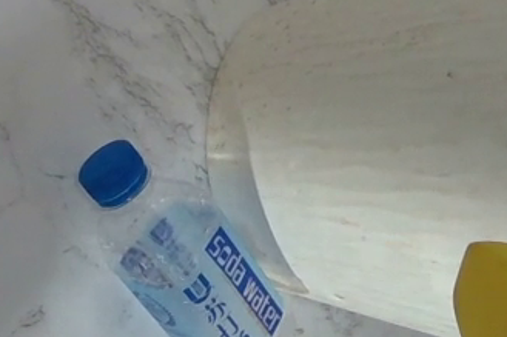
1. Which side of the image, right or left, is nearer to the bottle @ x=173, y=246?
Left.
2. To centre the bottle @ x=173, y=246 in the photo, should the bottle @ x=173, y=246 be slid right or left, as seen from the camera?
Right.
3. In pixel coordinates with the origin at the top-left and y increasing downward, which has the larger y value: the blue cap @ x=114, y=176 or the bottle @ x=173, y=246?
The bottle.
